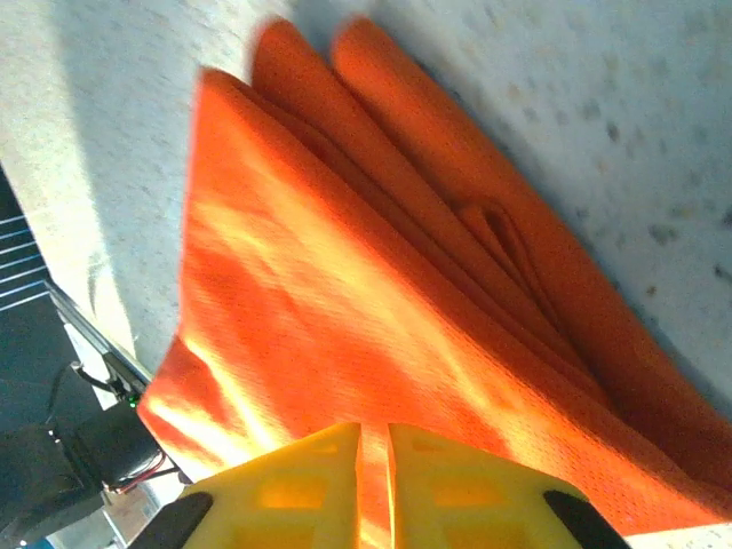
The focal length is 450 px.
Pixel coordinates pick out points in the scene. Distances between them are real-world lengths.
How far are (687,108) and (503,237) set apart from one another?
3.8cm

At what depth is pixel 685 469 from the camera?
8.4cm

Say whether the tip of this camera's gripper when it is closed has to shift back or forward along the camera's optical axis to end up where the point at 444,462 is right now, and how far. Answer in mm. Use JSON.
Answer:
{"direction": "back", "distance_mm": 21}

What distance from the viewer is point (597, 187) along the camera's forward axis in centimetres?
8.7

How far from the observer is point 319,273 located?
0.376ft

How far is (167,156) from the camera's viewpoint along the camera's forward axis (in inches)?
8.10

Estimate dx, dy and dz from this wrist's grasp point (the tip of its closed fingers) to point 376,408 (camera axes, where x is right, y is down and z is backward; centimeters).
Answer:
(0.1, 0.0, -2.7)

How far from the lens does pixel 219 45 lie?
0.487 ft

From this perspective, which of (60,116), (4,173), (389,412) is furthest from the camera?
(4,173)

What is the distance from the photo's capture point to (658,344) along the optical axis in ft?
0.295

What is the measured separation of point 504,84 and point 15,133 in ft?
1.503

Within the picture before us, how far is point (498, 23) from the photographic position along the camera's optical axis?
3.42 inches

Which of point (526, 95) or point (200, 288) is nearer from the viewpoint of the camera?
point (526, 95)

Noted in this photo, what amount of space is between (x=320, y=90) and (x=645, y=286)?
0.082 meters

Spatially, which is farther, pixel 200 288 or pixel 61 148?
pixel 61 148

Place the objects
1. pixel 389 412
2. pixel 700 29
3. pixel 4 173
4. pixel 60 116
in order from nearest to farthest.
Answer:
pixel 700 29 → pixel 389 412 → pixel 60 116 → pixel 4 173

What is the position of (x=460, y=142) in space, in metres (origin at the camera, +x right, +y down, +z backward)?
(0.019, -0.029, -0.094)

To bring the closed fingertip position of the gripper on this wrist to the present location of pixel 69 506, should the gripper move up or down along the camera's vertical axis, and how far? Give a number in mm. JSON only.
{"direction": "down", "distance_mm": 148}

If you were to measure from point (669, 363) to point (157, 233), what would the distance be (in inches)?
9.78

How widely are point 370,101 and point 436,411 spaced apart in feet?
0.244

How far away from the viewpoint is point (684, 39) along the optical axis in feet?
0.228

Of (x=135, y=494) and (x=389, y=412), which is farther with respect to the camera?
(x=135, y=494)

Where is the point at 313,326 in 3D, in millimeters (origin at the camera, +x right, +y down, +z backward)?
(-15, 13, -125)

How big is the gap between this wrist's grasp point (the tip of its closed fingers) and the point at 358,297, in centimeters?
3.4

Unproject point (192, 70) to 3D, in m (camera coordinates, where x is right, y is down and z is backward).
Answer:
(-0.065, -0.077, -0.165)

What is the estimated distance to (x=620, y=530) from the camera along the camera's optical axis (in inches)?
3.55

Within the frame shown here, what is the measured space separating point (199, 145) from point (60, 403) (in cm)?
74.1
